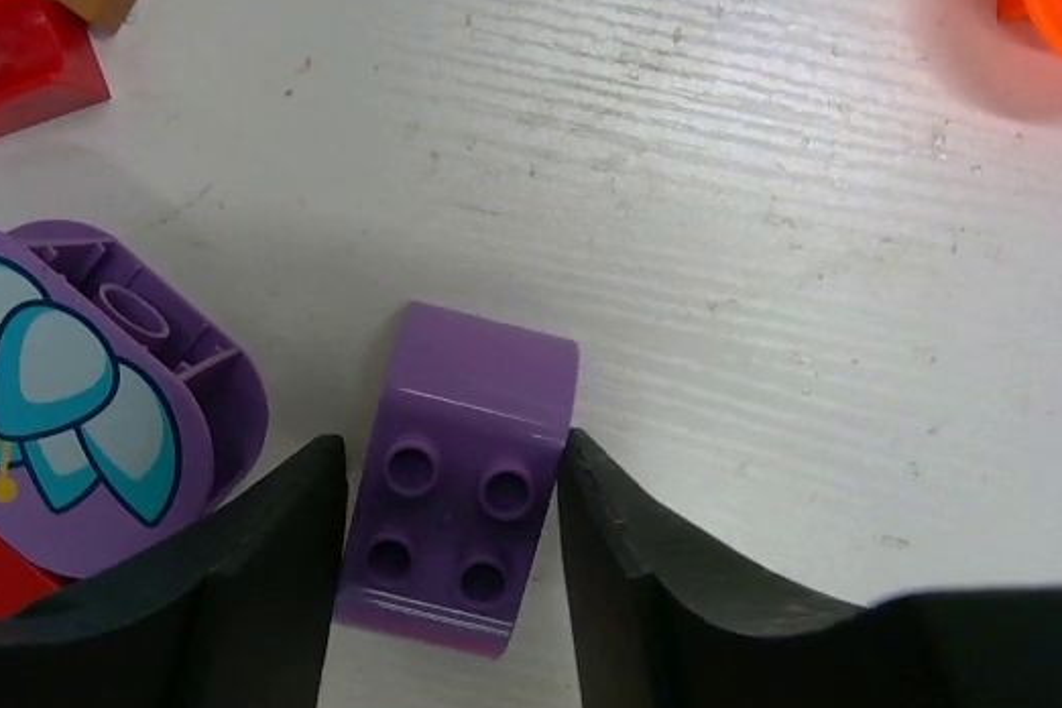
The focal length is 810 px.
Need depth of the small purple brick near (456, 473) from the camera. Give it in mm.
~131 millimetres

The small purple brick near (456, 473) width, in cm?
~3.1 centimetres

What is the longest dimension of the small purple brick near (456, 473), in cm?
~5.6 centimetres

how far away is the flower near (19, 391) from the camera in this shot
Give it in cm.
~12.0 centimetres

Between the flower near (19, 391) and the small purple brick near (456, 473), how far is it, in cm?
~6.8 centimetres

